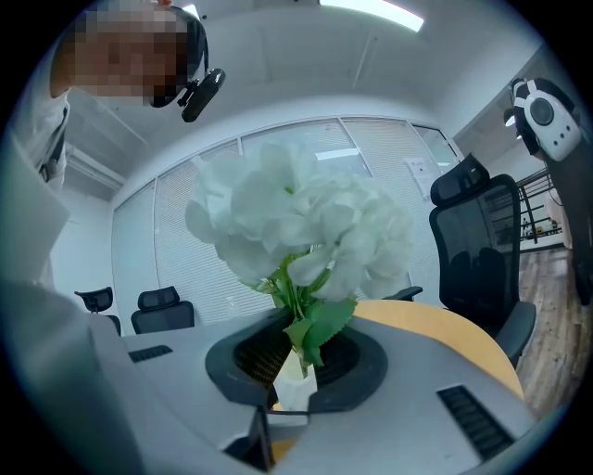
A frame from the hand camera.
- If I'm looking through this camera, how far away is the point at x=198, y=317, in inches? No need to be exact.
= 36
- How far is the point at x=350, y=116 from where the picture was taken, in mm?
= 1275
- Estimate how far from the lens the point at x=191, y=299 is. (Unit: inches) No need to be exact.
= 37
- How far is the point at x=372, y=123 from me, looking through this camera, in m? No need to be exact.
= 1.30
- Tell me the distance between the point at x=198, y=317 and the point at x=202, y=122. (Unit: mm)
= 2187
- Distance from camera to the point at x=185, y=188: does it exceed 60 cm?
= yes
